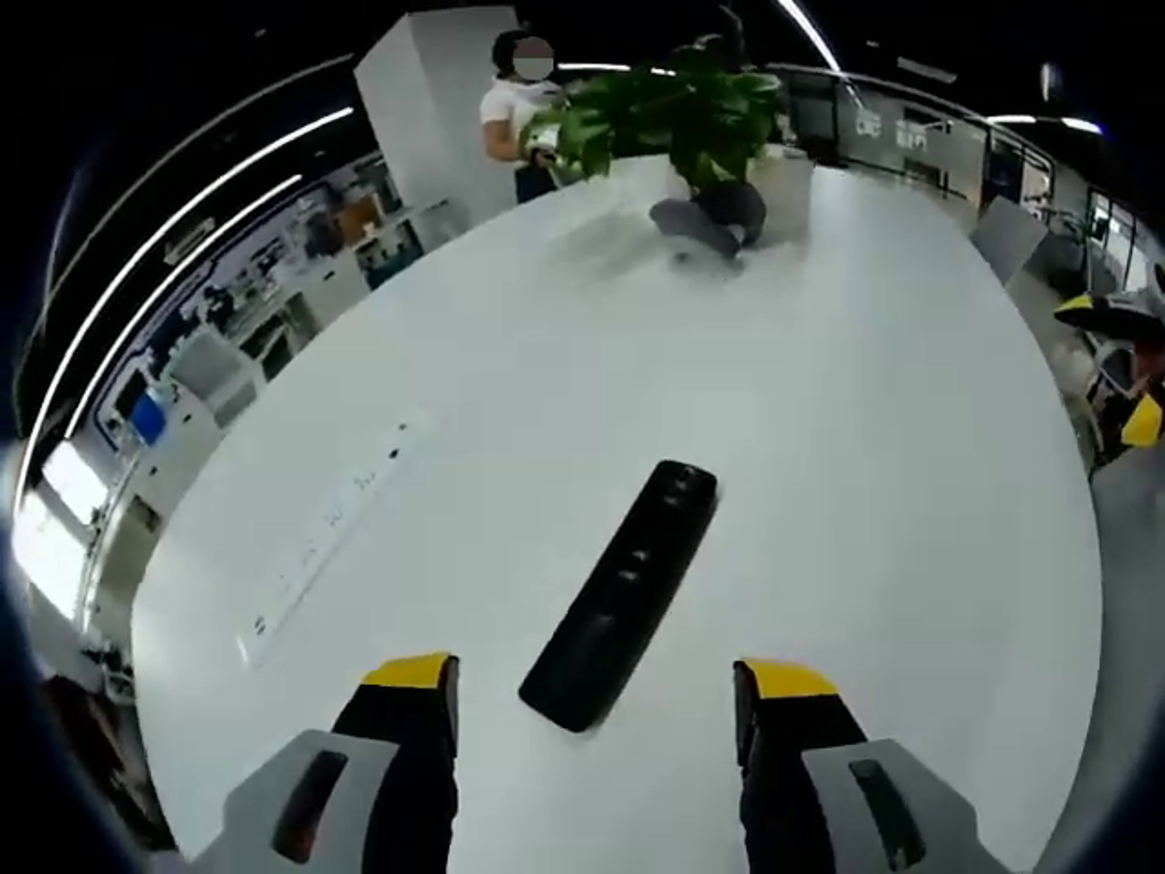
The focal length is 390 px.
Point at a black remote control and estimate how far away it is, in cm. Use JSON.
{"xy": [623, 590], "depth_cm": 18.2}
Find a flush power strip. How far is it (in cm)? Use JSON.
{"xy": [339, 528], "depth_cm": 26.5}
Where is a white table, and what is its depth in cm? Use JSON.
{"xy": [856, 421], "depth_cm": 22.5}
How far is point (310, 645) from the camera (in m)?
0.201
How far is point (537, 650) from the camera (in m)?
0.182
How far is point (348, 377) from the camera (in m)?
0.430
